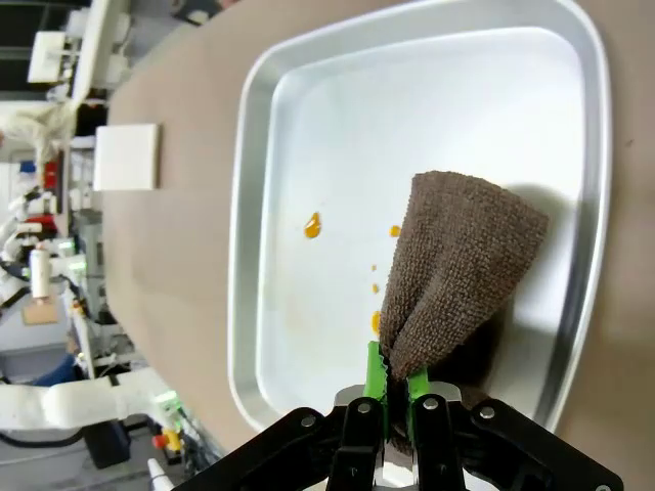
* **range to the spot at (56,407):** 0.65 m
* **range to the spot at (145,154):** 0.53 m
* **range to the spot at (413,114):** 0.22 m
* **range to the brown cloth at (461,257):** 0.12 m
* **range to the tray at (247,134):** 0.32 m
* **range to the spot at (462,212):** 0.12 m
